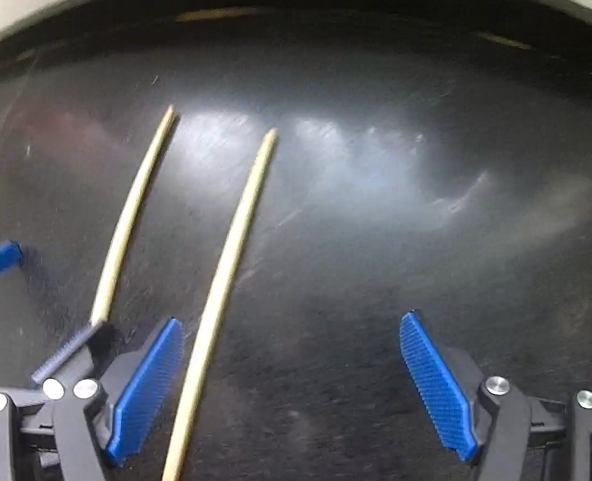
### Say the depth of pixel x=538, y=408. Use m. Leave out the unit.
0.066

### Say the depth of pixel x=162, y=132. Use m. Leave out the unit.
0.179

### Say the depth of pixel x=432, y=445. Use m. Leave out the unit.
0.125

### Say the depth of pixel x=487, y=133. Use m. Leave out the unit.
0.151

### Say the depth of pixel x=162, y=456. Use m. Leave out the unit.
0.141

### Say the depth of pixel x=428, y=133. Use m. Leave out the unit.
0.156

